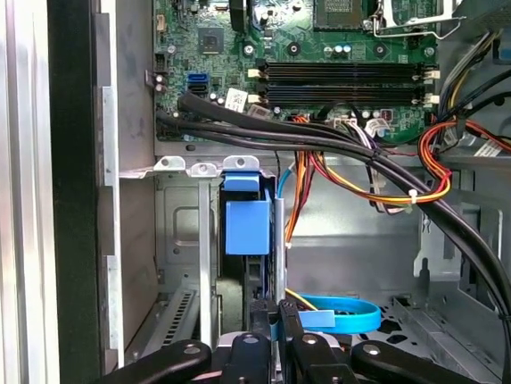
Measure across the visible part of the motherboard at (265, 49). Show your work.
Real size ~ 24.4 cm
Endpoints: (154, 49), (435, 49)
Apparent size = 435 - 154 = 281 px
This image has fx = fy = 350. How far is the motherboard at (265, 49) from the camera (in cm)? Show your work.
Distance = focal length * real size / apparent size = 350 * 24.4 / 281 = 30.4 cm
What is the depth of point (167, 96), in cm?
30.4
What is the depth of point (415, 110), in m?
0.310
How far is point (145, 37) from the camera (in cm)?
28.1
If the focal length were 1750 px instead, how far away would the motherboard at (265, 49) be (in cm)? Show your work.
Distance = focal length * real size / apparent size = 1750 * 24.4 / 281 = 152.0 cm
